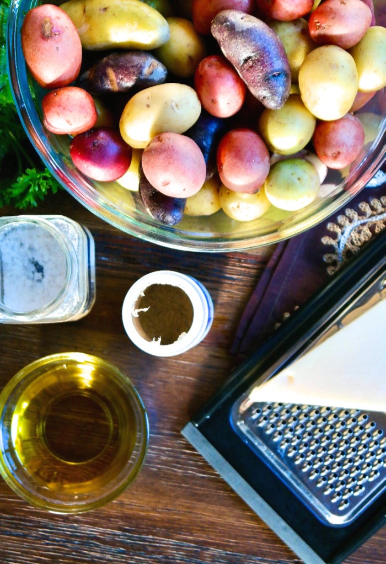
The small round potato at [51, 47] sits 47.0 centimetres from the camera.
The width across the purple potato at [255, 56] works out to 3.1 centimetres.
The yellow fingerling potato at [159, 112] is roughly 2.8 centimetres across.
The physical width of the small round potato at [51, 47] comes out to 3.4 centimetres.
